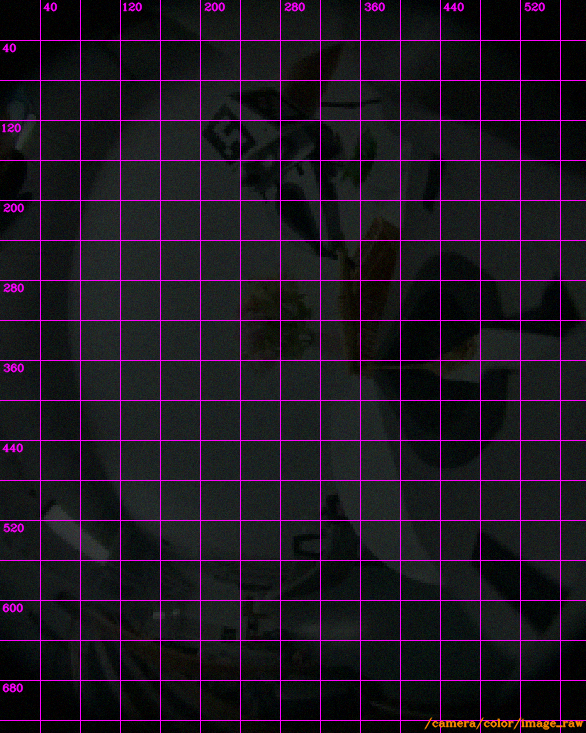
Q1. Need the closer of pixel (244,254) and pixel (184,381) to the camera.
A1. pixel (244,254)

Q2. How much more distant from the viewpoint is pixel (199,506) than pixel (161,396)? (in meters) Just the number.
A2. 0.281

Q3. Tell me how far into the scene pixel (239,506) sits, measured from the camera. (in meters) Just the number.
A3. 0.941

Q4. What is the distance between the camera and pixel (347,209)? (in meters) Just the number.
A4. 0.470

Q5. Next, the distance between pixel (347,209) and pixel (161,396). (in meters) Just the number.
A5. 1.095

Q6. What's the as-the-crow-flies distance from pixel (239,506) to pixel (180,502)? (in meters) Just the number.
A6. 0.520

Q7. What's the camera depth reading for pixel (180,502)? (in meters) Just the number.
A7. 0.983

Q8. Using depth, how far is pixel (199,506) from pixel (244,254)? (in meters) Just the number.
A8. 1.577

